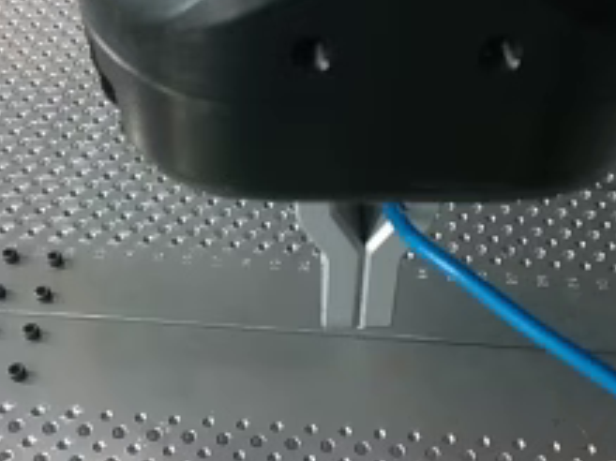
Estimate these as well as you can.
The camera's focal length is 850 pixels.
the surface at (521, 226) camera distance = 61 centimetres
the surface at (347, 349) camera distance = 53 centimetres
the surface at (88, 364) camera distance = 52 centimetres
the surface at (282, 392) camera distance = 51 centimetres
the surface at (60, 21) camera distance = 76 centimetres
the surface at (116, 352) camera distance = 52 centimetres
